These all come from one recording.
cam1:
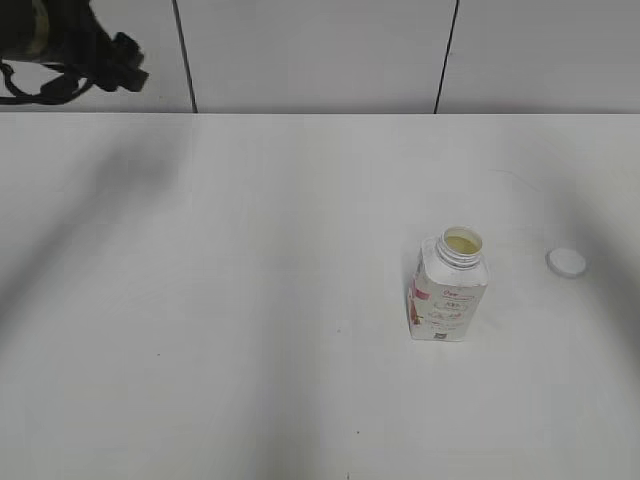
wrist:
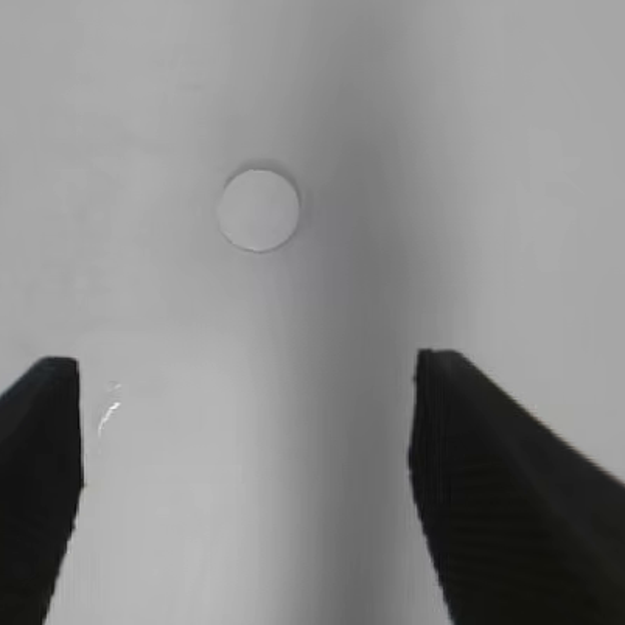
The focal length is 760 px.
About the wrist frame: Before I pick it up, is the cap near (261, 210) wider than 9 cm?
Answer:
No.
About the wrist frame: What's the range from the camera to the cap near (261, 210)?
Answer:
36.0 cm.
